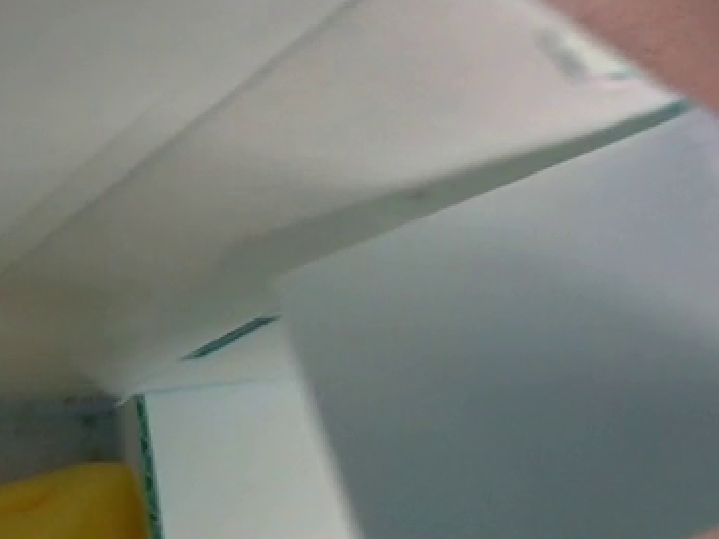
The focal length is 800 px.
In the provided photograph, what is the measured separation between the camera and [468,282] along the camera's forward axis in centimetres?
7.6

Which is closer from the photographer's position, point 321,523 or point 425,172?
point 425,172

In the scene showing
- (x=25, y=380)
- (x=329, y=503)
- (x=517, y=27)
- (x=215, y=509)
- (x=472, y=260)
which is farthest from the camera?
(x=329, y=503)

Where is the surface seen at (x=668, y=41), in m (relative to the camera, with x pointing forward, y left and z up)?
(0.437, -0.178, 0.131)

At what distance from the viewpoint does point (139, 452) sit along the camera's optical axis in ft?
0.486

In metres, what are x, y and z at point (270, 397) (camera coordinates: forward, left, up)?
(0.168, 0.018, -0.026)

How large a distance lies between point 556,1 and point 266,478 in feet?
0.825

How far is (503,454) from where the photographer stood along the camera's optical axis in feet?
0.230

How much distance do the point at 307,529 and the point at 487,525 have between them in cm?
11.1

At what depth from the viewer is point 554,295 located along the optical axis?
0.074m

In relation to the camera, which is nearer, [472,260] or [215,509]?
[472,260]

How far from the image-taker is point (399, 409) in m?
0.073

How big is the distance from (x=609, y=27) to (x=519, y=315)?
0.338 metres

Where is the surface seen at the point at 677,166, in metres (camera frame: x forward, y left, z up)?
(0.076, -0.031, 0.010)

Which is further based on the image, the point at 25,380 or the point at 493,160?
the point at 25,380

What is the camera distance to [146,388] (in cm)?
14.7

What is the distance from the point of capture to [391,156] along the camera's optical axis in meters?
0.071

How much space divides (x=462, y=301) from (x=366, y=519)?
0.021 metres

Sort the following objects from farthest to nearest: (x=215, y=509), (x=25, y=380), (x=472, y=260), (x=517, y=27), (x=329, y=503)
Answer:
1. (x=329, y=503)
2. (x=215, y=509)
3. (x=25, y=380)
4. (x=472, y=260)
5. (x=517, y=27)

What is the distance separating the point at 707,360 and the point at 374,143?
36 millimetres

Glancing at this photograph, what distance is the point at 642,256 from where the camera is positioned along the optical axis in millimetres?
73

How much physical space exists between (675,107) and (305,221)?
0.039m

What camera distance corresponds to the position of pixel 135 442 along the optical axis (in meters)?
0.149
